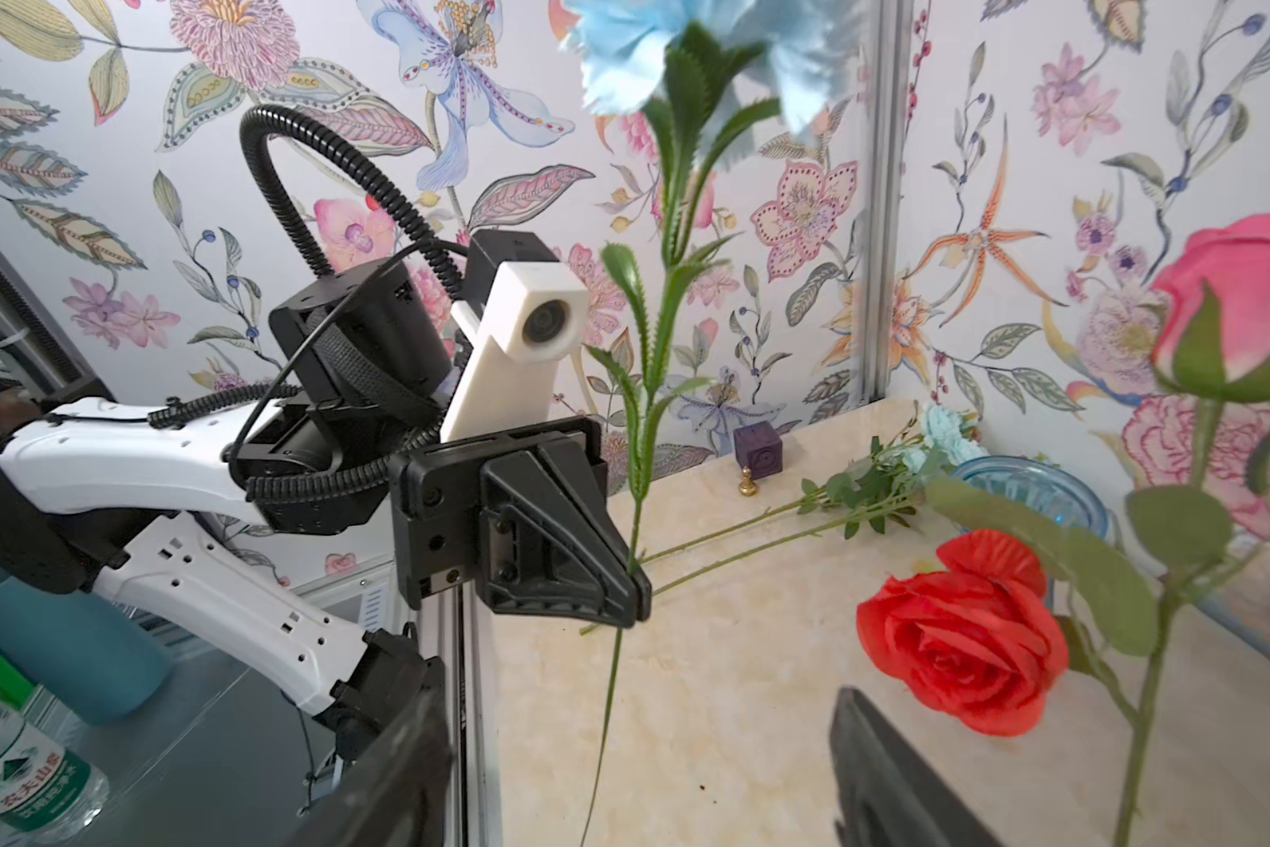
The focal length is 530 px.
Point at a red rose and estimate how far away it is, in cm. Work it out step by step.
Position in the image: (960, 631)
Endpoints: (908, 686), (1042, 601)
Apparent span = sqrt((1042 - 908)^2 + (686 - 601)^2) = 159 px
Actual span ≈ 7.1 cm
Depth = focal length * actual span / apparent span = 530 * 7.1 / 159 = 23.7 cm
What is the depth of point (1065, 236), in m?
0.559
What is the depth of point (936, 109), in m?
0.672
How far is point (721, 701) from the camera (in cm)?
55.6
